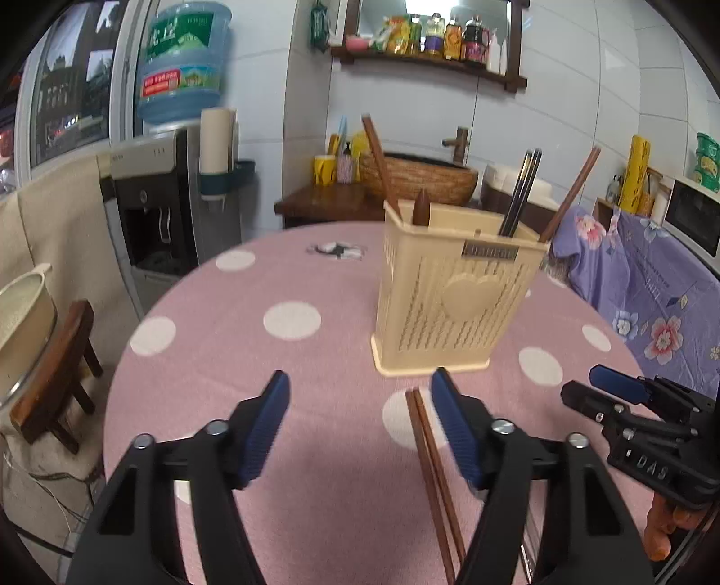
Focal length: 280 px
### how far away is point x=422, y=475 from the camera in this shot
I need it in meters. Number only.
0.183

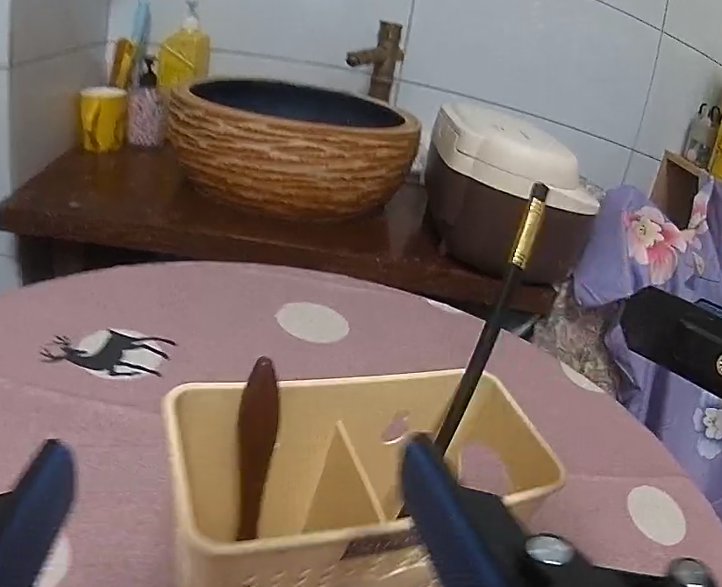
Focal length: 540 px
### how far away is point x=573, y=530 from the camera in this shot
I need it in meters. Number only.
0.363

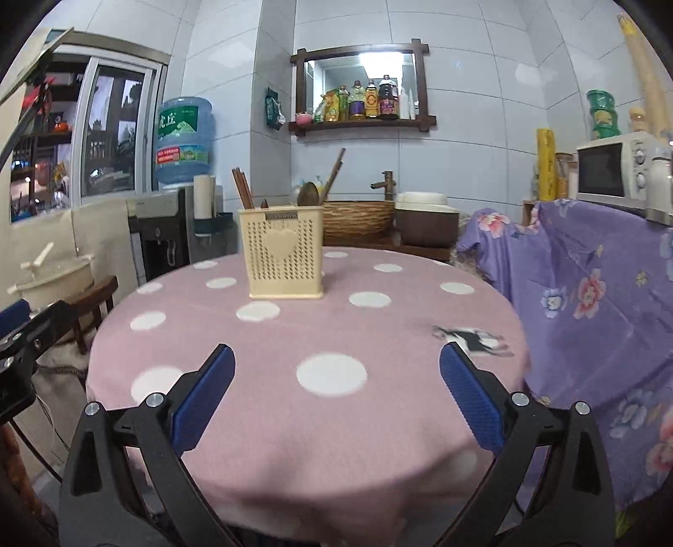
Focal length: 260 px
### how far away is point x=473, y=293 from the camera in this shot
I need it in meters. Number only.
0.444

